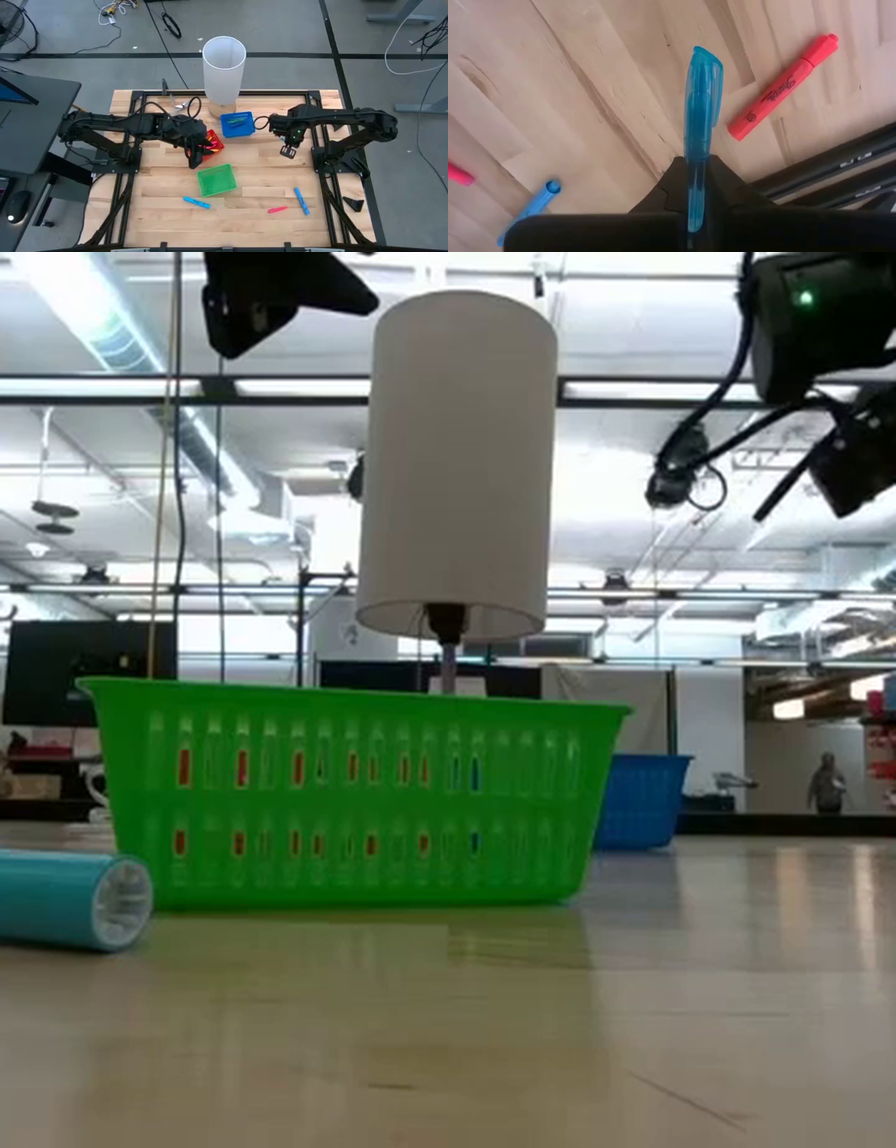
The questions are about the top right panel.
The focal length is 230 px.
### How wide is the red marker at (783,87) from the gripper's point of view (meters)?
0.017 m

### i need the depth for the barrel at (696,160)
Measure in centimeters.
9.8 cm

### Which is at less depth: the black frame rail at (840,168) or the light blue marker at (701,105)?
The light blue marker

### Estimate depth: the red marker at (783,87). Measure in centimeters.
20.5 cm

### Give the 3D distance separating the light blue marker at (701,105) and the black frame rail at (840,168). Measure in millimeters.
238 mm

